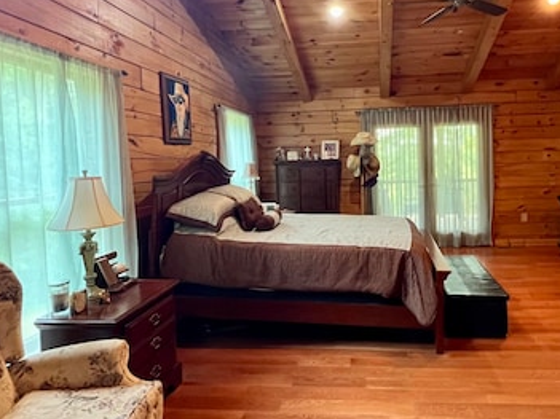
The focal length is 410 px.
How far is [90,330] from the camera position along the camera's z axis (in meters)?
2.09

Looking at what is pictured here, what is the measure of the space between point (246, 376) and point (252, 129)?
3.97 m

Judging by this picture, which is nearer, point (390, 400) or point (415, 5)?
point (390, 400)

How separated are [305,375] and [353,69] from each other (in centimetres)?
409

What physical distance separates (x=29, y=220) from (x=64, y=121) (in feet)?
1.85

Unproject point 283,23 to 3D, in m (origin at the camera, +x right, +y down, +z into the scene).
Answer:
(0.06, -1.99, 4.22)

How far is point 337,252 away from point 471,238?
3.73 meters

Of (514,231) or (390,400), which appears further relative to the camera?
(514,231)

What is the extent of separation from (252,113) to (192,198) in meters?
3.00

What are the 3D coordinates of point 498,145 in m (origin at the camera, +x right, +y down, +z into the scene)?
(3.18, -0.93, 5.49)

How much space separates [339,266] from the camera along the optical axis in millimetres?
2879

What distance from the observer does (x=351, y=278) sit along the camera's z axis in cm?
286

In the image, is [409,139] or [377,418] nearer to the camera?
[377,418]

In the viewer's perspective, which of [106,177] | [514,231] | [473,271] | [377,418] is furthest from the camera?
[514,231]

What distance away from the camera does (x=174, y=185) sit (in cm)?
349

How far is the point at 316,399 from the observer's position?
2.39 m

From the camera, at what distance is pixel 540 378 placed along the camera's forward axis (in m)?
2.34

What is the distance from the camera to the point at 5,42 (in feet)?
6.84

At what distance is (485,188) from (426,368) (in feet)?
12.5

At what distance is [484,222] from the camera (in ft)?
18.4

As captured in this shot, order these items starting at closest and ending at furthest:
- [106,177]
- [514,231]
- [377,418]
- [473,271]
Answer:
[377,418]
[106,177]
[473,271]
[514,231]

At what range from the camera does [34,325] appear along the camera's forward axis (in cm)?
229

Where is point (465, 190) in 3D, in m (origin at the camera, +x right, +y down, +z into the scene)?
(2.72, -0.29, 5.66)
